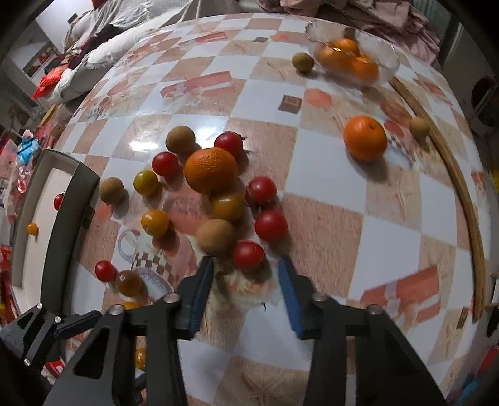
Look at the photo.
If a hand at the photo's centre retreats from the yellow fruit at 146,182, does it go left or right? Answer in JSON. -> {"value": "right"}
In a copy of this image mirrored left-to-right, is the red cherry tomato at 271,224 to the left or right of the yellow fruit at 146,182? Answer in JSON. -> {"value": "left"}
